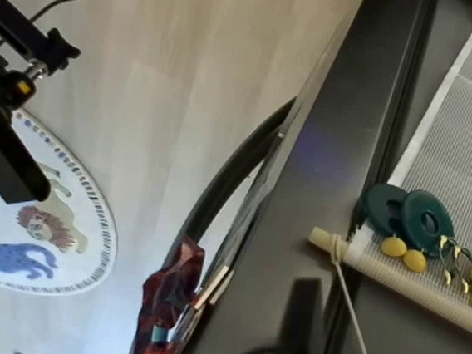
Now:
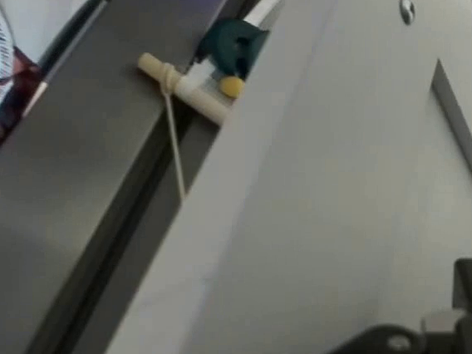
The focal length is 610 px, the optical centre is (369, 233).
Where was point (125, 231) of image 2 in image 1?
out of view
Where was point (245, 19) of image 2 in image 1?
[388, 182]
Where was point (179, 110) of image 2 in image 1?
[348, 275]
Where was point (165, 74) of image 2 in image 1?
[334, 244]
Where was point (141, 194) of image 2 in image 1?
out of view
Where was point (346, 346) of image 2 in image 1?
on the gripper
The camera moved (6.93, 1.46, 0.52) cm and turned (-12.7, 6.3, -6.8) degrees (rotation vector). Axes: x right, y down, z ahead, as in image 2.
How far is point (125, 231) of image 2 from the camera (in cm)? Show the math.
In image 1: out of view, so can't triangulate
Depth by eye ~ 36.4 cm
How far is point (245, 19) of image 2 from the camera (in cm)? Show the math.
In image 1: (388, 182)
Lens distortion: small
Without the rotation = (388, 182) rotated by (12.7, -6.3, 6.8) degrees = (335, 40)
Parallax in x = 335 - 245 = 90 px
Pixels from centre = 335 - 369 = -34 px
Depth = (focal length * move right - pixels from centre * move ahead) / parallax = (610 * 6.93 - (-34) * 0.52) / 90 = (4227.3 - (-17.68)) / 90 = 4244.98 / 90 = 47.2 cm
